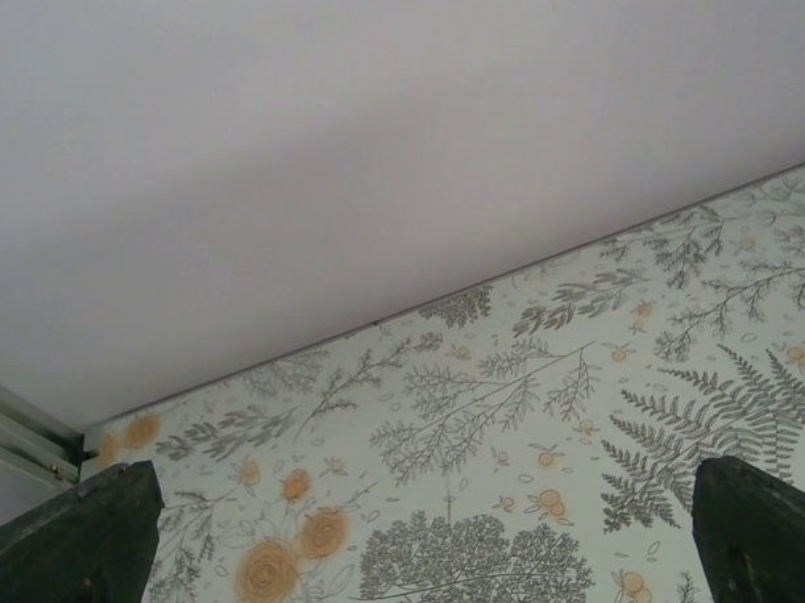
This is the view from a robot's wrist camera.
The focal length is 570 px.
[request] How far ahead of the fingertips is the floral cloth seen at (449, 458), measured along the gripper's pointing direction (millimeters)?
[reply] 213
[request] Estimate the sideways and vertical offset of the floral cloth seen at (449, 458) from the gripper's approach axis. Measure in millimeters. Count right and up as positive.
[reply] +20, -184
